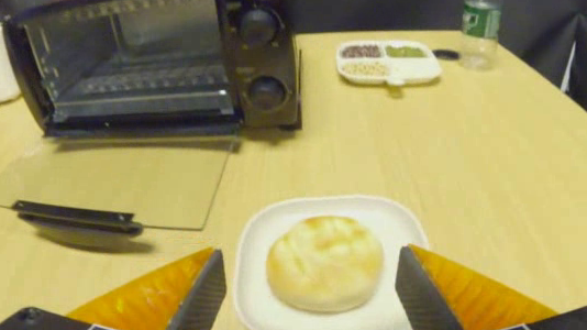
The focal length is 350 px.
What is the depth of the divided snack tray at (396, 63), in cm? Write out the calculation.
True size ~ 15.2 cm
Edge pixels: (336, 62), (438, 62)
Size in pixels = 438 - 336 = 102 px
Distance from the camera = focal length * true size / size in pixels = 350 * 15.2 / 102 = 52.2 cm
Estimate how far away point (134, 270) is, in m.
0.233
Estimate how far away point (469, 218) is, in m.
0.260
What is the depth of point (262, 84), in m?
0.354
